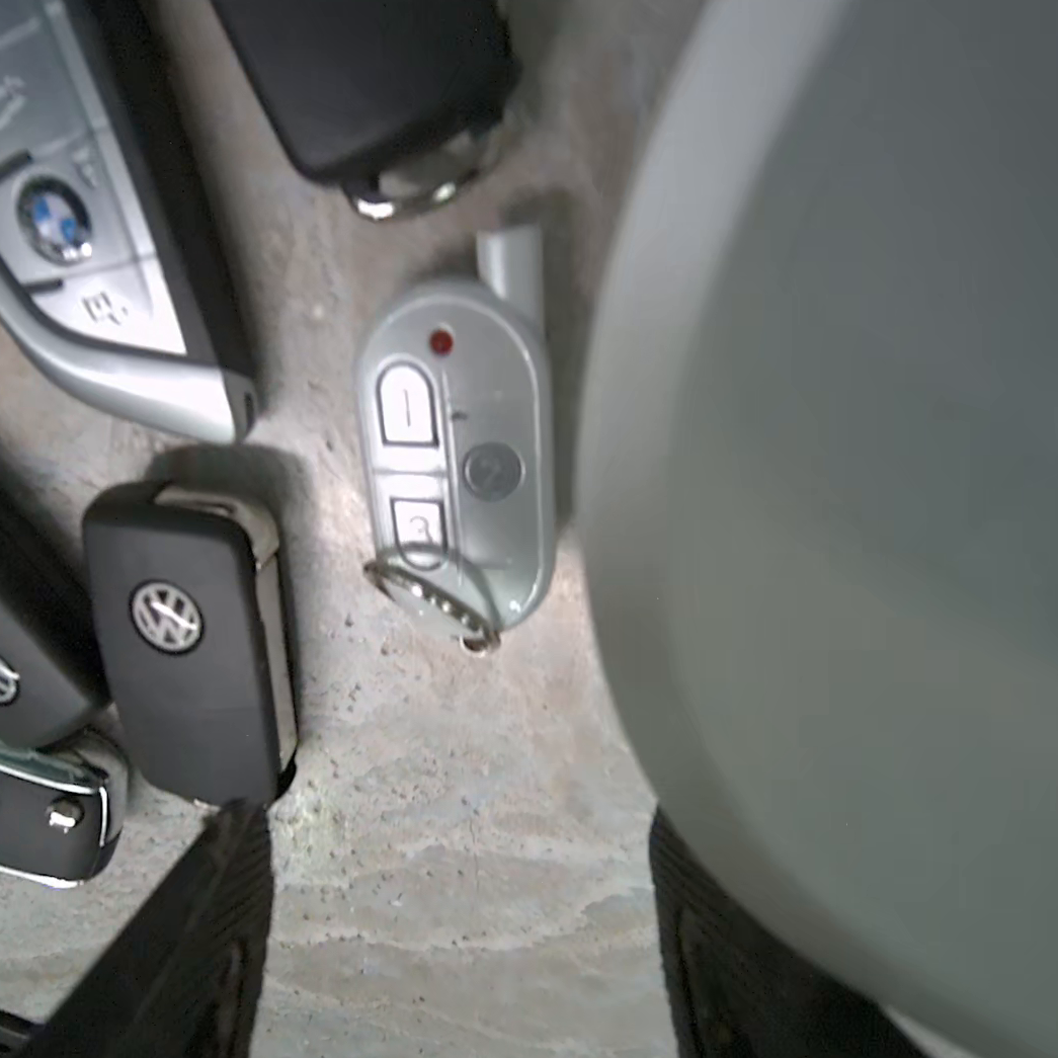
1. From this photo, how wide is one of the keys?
About 1.4 inches
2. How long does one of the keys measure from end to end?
About 2.4 inches
